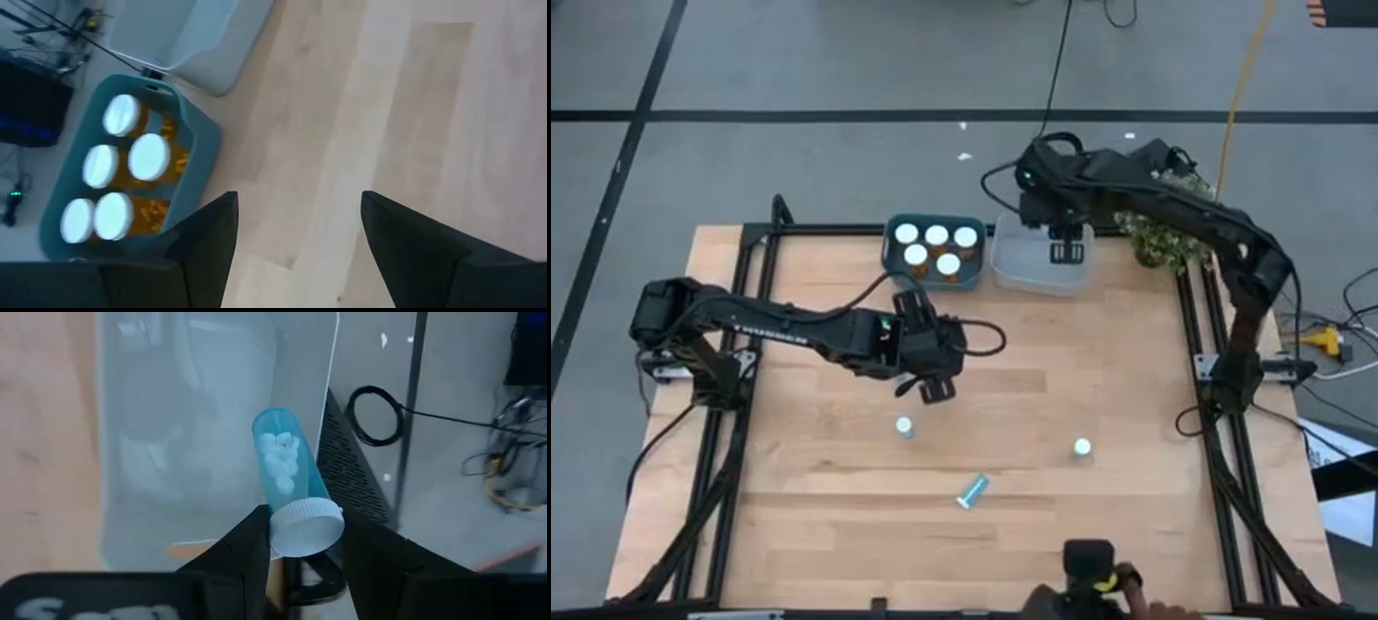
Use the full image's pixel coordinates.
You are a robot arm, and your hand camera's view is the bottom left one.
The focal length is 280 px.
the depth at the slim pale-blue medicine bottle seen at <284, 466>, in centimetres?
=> about 10.7 centimetres
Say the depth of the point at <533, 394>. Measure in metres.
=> about 1.774 metres
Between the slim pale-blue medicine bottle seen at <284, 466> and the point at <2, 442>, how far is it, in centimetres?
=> about 20.9 centimetres
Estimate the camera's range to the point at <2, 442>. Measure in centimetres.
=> about 18.9 centimetres
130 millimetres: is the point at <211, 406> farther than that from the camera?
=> yes
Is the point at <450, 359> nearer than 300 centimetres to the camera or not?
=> yes
